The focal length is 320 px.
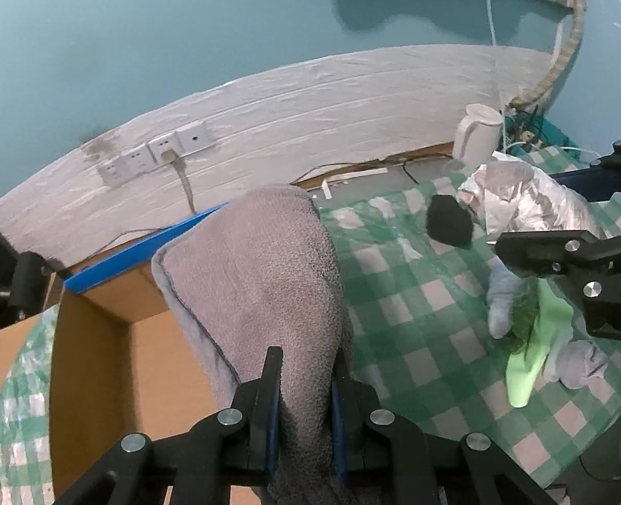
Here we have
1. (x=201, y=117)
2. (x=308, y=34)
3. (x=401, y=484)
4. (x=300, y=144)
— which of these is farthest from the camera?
(x=300, y=144)

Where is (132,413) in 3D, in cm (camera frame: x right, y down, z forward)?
(-20.4, 18.1, 28.7)

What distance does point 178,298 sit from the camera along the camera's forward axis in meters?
0.167

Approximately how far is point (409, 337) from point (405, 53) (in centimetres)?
80.2

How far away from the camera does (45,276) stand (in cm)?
78.7

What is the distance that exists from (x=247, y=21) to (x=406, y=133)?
609 mm

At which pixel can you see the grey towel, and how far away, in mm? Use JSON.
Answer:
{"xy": [262, 277], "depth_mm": 134}

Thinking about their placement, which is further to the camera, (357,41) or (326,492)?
(357,41)

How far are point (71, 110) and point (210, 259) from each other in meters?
0.780

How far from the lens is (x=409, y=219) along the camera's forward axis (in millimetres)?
401

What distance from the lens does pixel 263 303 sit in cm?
12.7

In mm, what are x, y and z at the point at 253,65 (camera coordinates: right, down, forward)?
(-136, -465, 680)

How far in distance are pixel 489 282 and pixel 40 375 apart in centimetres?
62.6

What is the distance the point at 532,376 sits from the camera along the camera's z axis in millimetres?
240

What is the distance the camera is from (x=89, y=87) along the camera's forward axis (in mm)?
558

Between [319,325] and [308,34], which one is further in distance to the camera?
[308,34]

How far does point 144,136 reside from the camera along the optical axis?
722mm

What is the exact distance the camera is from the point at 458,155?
0.853m
